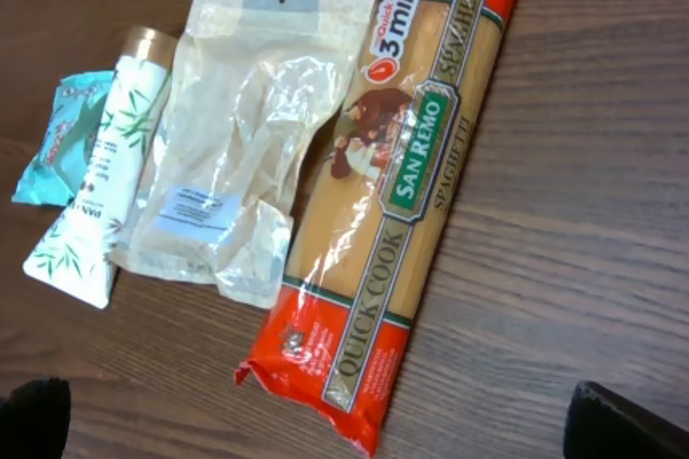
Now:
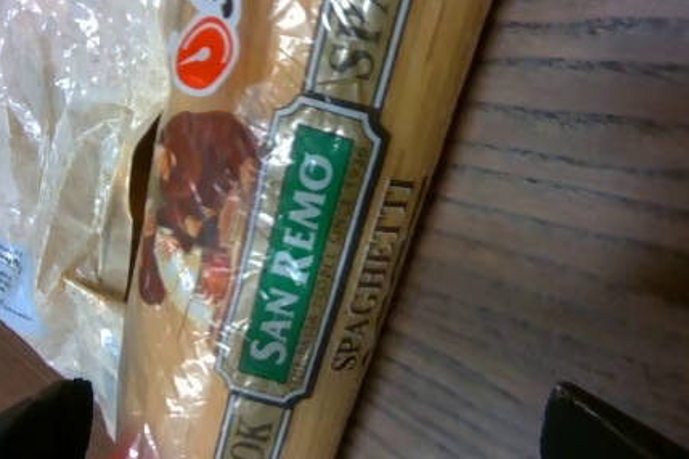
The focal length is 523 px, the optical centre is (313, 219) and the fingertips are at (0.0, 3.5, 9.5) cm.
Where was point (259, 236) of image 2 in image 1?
[407, 133]
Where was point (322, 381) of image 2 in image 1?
[428, 212]
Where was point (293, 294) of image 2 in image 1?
[419, 161]
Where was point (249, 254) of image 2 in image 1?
[401, 142]
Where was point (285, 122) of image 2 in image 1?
[420, 89]
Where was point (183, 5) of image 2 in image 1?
[370, 56]
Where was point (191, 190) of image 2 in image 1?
[374, 118]
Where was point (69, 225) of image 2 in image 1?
[263, 176]
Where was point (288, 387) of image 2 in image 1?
[412, 212]
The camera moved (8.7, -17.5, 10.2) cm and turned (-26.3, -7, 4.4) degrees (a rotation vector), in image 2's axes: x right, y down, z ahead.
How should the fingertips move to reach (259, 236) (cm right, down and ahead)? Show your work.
In image 1: (407, 133)
Lens distortion: small
Without the rotation = (407, 133) rotated by (26.3, 7, -4.4) degrees = (485, -178)
Disparity in y = -178 − 236 = -414 px
Pixels from centre = -178 − 219 = -397 px
Depth = (focal length × move down − pixels from centre × move ahead) / disparity = (523 × (-17.5) − (-397) × 10.2) / (-414) = (-9152.5 − (-4049.4)) / (-414) = -5103.1 / (-414) = 12.3 cm
Right of the camera = (x − centre x) × depth / focal length = (259 − 313) × 12.3 / 523 = -1.3 cm
Down from the camera = (y − centre y) × depth / focal length = (236 − 219) × 12.3 / 523 = 0.4 cm
From the fingertips = (right, down, depth) − fingertips = (-1.3, 0.4, 12.3) − (0.0, 3.5, 9.5) = (-1.3, -3.1, 2.8) cm
Between the fingers? no
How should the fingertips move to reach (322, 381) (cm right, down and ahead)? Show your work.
In image 1: (428, 212)
Lens distortion: small
Without the rotation = (428, 212) rotated by (26.3, 7, -4.4) degrees = (507, -68)
Disparity in y = -68 − 381 = -449 px
Pixels from centre = -68 − 219 = -287 px
Depth = (focal length × move down − pixels from centre × move ahead) / disparity = (523 × (-17.5) − (-287) × 10.2) / (-449) = (-9152.5 − (-2927.4)) / (-449) = -6225.1 / (-449) = 13.9 cm
Right of the camera = (x − centre x) × depth / focal length = (322 − 313) × 13.9 / 523 = 0.2 cm
Down from the camera = (y − centre y) × depth / focal length = (381 − 219) × 13.9 / 523 = 4.3 cm
From the fingertips = (right, down, depth) − fingertips = (0.2, 4.3, 13.9) − (0.0, 3.5, 9.5) = (0.2, 0.8, 4.4) cm
Between the fingers? no
